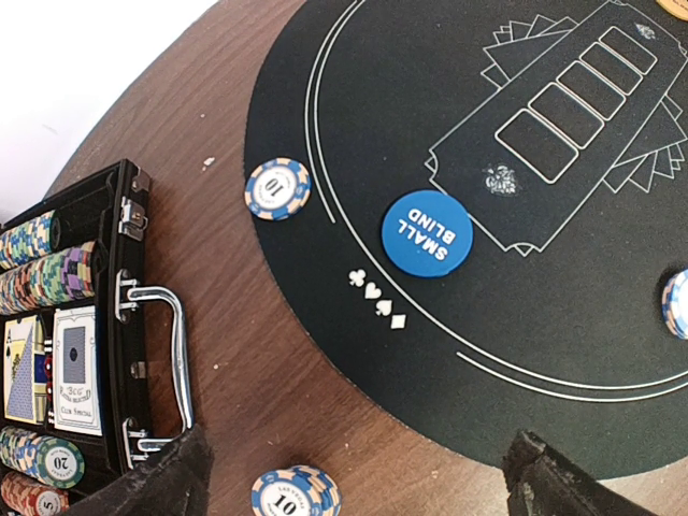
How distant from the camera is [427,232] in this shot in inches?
7.41

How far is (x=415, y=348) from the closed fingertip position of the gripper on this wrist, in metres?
0.09

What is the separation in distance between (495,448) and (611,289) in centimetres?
10.6

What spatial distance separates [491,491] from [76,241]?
14.09 inches

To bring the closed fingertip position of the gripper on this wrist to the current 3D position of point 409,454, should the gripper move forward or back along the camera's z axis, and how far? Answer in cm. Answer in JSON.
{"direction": "forward", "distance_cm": 7.8}

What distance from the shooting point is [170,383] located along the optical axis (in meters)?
0.21

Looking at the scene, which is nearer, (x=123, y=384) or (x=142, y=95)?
(x=123, y=384)

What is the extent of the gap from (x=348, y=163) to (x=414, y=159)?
1.54 inches

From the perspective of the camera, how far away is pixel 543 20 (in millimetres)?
209

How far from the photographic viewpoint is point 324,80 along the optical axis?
231 millimetres

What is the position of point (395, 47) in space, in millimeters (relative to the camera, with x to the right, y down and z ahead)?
(30, -158, 226)

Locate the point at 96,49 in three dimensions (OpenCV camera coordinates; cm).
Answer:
(-25.0, -21.2, 24.6)

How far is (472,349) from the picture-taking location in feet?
0.57

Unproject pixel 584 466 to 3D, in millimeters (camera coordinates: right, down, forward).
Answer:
(123, 106, 147)

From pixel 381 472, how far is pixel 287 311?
0.340 feet

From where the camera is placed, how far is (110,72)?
0.27 meters

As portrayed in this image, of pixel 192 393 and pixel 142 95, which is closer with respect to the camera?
pixel 192 393

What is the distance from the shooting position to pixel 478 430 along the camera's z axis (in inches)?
6.50

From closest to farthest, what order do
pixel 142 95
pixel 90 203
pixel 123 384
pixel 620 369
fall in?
pixel 620 369 → pixel 123 384 → pixel 90 203 → pixel 142 95

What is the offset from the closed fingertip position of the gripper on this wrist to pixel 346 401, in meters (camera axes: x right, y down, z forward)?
(-0.005, 0.018, 0.091)

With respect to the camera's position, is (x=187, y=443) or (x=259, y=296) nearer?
(x=187, y=443)

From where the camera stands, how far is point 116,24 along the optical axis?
0.796ft

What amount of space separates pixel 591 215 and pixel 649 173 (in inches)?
2.34

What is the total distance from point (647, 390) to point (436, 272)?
0.14 metres

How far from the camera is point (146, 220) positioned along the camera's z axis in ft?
0.76

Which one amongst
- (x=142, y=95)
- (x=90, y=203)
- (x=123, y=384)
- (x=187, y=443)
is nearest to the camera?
(x=187, y=443)

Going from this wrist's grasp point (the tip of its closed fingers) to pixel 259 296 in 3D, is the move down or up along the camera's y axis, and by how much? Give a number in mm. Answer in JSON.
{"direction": "up", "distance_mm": 37}
